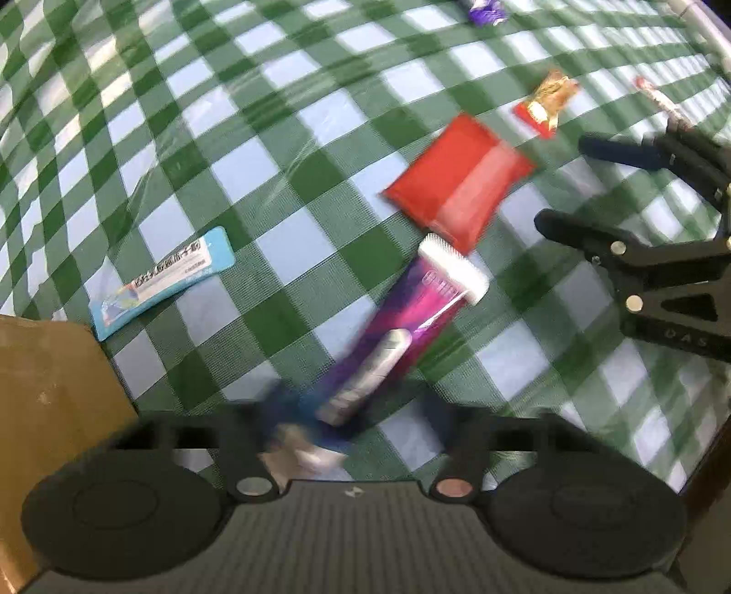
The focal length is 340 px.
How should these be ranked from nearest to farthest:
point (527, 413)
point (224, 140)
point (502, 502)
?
1. point (502, 502)
2. point (527, 413)
3. point (224, 140)

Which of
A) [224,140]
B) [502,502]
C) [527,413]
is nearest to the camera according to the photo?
[502,502]

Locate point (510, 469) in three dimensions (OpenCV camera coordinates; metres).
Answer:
(0.082, 0.087, 0.151)

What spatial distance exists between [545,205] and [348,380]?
147 mm

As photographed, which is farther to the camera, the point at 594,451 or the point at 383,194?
the point at 383,194

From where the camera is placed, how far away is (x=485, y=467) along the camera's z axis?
2.56 inches

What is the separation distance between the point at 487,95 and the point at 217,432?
233 mm

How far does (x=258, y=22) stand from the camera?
0.629ft

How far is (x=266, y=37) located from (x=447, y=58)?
134mm

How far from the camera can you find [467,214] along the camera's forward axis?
166 millimetres

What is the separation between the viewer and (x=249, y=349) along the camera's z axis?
16.2 centimetres

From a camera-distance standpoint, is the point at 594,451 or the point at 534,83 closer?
the point at 594,451

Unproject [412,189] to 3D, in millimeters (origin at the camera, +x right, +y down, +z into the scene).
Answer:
(29, -60, 169)

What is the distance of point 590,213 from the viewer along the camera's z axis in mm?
168

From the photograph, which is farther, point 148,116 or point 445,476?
point 148,116

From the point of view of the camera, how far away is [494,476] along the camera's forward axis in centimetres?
15.1

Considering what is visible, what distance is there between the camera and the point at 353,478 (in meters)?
0.152

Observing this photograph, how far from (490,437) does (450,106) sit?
0.614ft

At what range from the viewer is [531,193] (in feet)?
0.558

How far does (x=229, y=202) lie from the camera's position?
0.171 metres

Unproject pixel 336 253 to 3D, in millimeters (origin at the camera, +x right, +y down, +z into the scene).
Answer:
(-9, -25, 167)

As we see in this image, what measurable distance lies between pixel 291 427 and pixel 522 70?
0.278 m

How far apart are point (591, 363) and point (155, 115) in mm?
321
